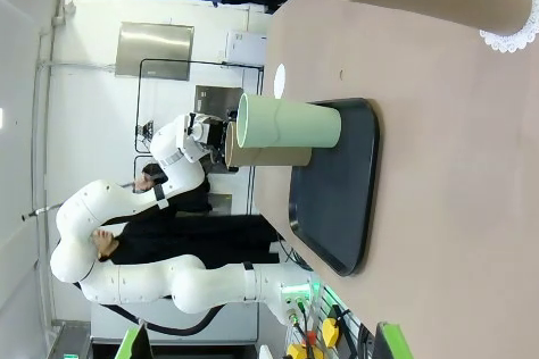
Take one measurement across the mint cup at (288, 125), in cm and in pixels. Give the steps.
Physical size ≈ 7.1 cm
Opposite edges: (288, 101), (288, 147)
Apparent size = 147 - 101 = 46 px
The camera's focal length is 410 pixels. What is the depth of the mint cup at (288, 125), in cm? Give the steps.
Distance from the camera = focal length × physical size / apparent size = 410 × 7.1 / 46 = 63.3 cm
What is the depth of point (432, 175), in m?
0.414
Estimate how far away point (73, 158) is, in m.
3.812
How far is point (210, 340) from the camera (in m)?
4.638
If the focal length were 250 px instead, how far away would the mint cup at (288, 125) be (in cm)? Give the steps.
Distance from the camera = focal length × physical size / apparent size = 250 × 7.1 / 46 = 38.6 cm
